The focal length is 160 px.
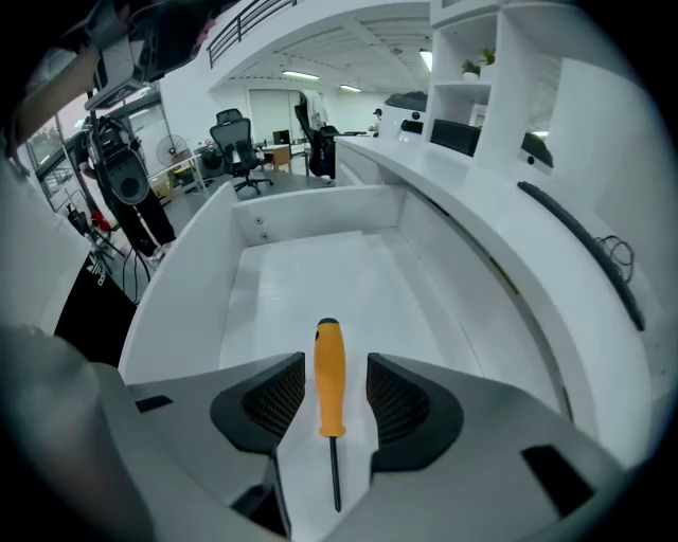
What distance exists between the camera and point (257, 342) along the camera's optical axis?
5.65 inches

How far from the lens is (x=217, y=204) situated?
0.536 ft

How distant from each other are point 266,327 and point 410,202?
26.6 centimetres

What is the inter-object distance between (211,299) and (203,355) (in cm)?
5.6

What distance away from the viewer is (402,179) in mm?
230

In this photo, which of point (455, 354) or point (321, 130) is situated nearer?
point (455, 354)

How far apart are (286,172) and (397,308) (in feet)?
11.15

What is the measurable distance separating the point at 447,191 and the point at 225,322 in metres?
0.26

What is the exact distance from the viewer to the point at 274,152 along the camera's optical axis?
238.7cm

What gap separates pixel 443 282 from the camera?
18.5 cm

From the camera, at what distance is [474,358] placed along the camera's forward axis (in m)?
0.13

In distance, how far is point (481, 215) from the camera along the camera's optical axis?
0.09 meters

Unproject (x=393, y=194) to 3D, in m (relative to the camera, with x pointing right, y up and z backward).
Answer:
(0.092, 0.131, -0.237)

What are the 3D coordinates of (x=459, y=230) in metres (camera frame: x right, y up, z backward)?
(0.136, 0.050, -0.150)

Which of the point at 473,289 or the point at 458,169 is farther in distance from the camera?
the point at 458,169

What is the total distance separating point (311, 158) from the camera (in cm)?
132.3

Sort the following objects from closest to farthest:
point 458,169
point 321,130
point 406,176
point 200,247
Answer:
point 200,247
point 406,176
point 458,169
point 321,130
